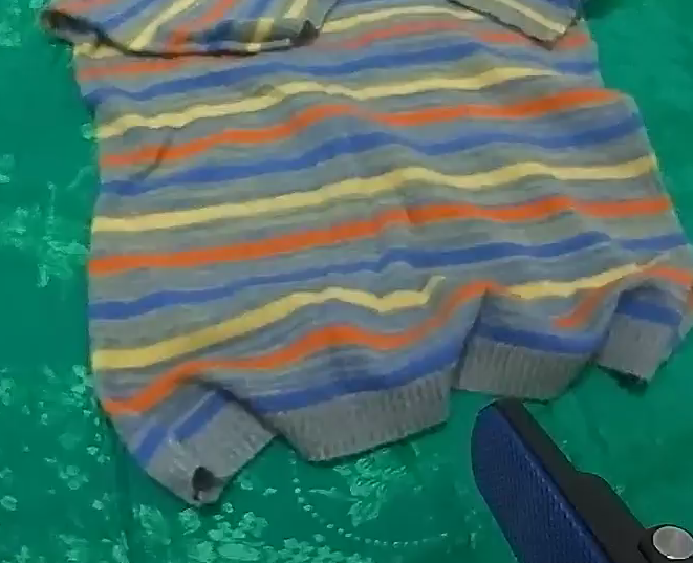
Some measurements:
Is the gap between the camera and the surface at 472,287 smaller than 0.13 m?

No.

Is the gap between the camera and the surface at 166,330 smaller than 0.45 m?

Yes.

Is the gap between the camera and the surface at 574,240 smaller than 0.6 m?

Yes.

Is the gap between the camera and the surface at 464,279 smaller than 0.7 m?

Yes.

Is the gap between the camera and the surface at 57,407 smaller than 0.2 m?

No.

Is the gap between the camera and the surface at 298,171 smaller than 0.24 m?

No.

